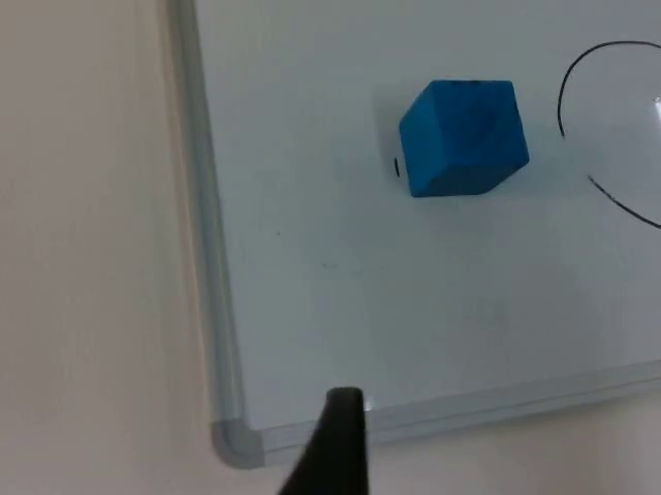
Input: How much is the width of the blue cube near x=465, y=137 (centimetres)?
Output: 6.7
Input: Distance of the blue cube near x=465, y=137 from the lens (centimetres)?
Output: 33.0
